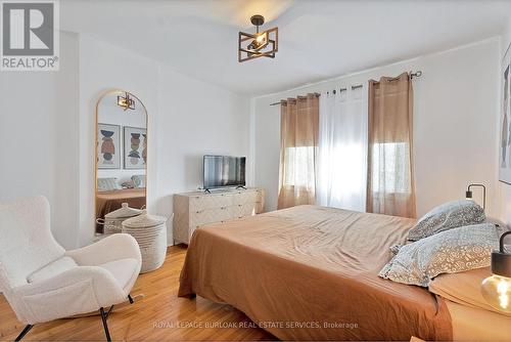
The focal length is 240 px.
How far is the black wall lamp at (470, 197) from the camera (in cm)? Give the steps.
Edges: (484, 184), (484, 209)
Physical size ≈ 27.2 cm
Size in the image = 209 - 184 = 25 px
Distance = focal length × physical size / size in the image = 240 × 27.2 / 25 = 261.1 cm
